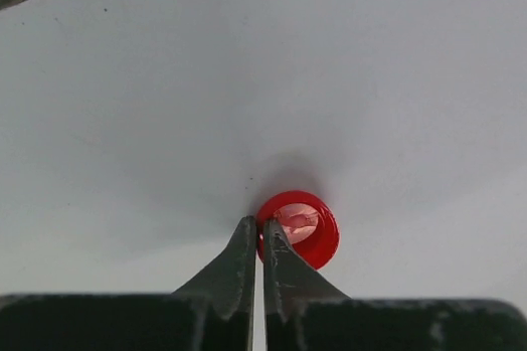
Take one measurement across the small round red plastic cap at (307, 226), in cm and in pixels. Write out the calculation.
True size ~ 3.2 cm
Opposite edges: (270, 200), (336, 247)
Size in the image = sqrt((336 - 270)**2 + (247 - 200)**2) = 81 px
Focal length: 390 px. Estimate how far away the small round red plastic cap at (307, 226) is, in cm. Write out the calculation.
Depth = focal length * true size / size in the image = 390 * 3.2 / 81 = 15.4 cm
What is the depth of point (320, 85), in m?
0.141
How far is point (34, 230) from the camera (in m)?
0.134
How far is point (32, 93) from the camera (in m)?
0.119
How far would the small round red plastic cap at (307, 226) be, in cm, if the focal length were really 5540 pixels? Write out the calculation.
Depth = focal length * true size / size in the image = 5540 * 3.2 / 81 = 218.9 cm
